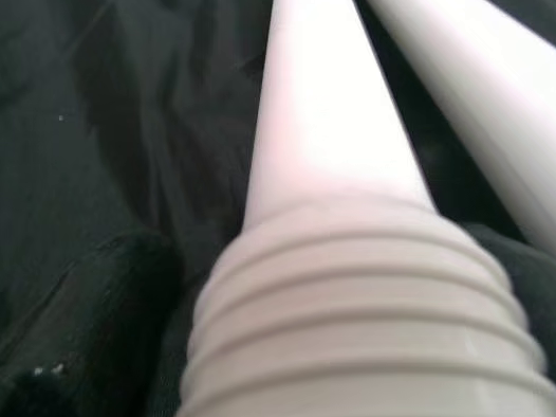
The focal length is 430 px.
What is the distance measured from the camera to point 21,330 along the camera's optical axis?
61 mm

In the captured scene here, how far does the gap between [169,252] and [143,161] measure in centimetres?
3.9

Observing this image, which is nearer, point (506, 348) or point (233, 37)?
point (506, 348)

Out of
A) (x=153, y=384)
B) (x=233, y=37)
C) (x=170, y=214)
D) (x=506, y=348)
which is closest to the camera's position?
(x=506, y=348)

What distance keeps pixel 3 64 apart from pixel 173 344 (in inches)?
4.59

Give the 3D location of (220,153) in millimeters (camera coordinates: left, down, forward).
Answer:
(16, -15, 120)

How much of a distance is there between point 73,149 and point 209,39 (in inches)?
2.55

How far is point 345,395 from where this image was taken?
4.6 centimetres

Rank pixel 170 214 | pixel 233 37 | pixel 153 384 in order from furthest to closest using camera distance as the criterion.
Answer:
pixel 233 37, pixel 170 214, pixel 153 384

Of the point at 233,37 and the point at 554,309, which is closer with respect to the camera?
the point at 554,309

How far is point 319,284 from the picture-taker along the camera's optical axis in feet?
0.18

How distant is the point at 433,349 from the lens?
49 millimetres

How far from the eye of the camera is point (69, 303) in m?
0.06

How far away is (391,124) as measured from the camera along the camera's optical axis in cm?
9.2

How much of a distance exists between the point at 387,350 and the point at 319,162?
0.124 feet

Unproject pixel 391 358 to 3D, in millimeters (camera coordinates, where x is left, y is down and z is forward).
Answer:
(-12, 16, 48)

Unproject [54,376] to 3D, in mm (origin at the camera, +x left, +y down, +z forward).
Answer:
(29, 21, 54)

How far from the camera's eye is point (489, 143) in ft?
0.35

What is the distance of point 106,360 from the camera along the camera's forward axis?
2.41 inches

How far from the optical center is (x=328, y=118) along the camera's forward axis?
0.282ft

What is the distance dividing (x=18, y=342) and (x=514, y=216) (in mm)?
101

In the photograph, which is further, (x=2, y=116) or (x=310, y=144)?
(x=2, y=116)
